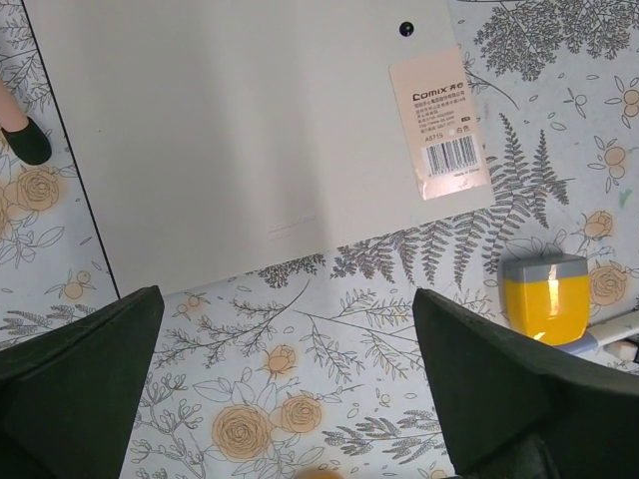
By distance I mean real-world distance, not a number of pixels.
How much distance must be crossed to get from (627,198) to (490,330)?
240 mm

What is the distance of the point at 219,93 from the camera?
0.818 feet

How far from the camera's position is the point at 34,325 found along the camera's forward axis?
262 mm

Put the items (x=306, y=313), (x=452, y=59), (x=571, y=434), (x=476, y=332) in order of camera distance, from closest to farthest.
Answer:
(x=571, y=434)
(x=476, y=332)
(x=452, y=59)
(x=306, y=313)

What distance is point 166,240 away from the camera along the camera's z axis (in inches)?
10.20

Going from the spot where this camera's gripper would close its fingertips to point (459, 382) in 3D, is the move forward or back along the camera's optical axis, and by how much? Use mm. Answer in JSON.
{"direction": "back", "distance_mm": 37}

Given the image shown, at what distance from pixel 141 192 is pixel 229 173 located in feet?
0.183

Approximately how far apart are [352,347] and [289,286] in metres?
0.057

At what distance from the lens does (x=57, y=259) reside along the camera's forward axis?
0.259 m

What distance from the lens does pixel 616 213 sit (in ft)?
0.928

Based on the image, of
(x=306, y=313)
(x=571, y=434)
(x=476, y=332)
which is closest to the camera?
(x=571, y=434)

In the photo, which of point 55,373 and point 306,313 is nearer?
point 55,373

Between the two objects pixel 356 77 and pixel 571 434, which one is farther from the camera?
pixel 356 77

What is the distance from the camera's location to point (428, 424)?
287mm

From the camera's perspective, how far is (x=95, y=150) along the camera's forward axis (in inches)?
9.94

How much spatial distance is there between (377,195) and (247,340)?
12.3cm

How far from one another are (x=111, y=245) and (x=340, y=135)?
156 millimetres

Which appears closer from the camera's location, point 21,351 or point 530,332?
point 21,351

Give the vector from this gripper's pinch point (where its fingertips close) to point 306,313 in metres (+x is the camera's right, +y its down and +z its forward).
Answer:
(0.003, 0.027, 0.126)

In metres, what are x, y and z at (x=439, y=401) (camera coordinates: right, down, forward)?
(0.035, 0.047, 0.126)

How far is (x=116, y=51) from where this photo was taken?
0.814ft

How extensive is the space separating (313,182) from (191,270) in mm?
93

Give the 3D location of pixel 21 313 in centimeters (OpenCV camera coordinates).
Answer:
(-19.1, 4.8, 26.1)

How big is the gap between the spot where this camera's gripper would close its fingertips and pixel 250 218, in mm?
118

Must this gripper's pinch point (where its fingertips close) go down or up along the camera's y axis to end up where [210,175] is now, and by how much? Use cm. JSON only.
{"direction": "up", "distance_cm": 5.9}

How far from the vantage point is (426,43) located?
0.246 metres

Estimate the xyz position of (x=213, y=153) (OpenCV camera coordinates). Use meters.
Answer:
(-0.064, -0.051, 0.253)
